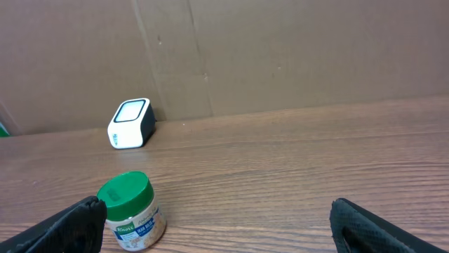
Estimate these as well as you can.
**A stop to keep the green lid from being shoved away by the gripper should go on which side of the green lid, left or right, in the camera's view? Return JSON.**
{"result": "left"}

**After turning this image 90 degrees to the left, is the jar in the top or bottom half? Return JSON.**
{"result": "bottom"}

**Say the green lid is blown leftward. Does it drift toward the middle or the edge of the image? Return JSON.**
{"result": "the edge"}

